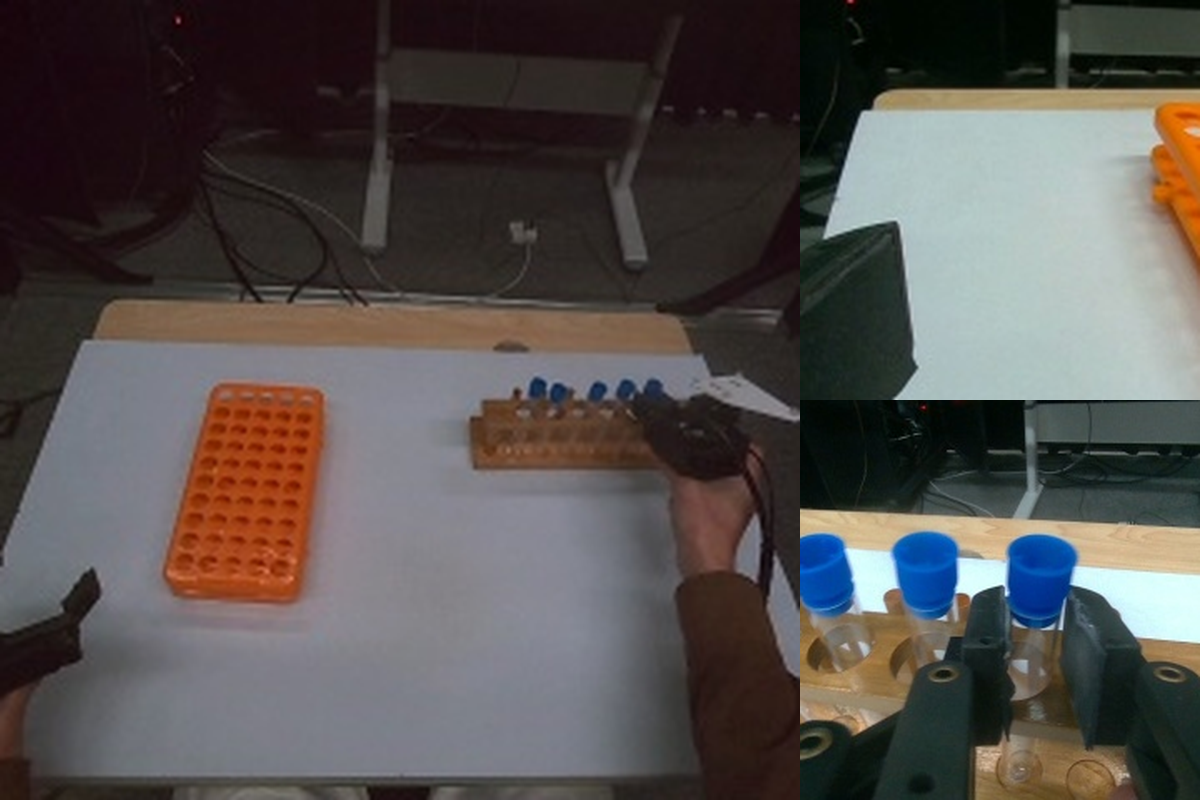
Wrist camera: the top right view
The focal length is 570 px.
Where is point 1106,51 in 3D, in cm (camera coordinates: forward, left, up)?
(183.0, -34.4, 47.8)

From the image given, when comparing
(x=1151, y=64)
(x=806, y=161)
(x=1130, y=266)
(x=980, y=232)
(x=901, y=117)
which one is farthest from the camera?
(x=1151, y=64)

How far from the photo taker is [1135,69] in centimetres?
231.1

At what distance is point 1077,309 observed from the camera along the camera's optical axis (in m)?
0.268

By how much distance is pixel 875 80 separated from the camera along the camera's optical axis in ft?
6.543

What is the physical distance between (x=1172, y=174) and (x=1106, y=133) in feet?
0.364

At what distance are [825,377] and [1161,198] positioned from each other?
27.6 cm

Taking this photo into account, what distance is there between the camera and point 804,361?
2.80 inches

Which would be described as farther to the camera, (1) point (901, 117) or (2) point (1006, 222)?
(1) point (901, 117)

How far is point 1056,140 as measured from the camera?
42.0cm

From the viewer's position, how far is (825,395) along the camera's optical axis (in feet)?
0.243

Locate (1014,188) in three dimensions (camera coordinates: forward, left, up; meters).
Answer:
(0.365, -0.011, 0.007)

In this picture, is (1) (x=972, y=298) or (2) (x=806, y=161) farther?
(2) (x=806, y=161)

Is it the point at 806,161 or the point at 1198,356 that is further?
the point at 806,161

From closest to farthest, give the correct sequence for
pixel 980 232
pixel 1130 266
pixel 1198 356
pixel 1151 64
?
pixel 1198 356 < pixel 1130 266 < pixel 980 232 < pixel 1151 64

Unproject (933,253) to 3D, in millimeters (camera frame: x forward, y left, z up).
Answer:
(309, 32, -28)

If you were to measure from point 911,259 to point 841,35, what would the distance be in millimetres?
1222

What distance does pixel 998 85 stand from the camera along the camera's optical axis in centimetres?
178.8

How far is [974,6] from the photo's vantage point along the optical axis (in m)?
1.731

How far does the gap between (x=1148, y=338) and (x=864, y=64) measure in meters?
1.761

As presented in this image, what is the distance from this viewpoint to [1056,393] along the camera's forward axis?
0.226 metres

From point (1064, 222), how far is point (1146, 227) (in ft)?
0.155

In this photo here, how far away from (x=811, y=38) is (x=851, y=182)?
3.669 ft
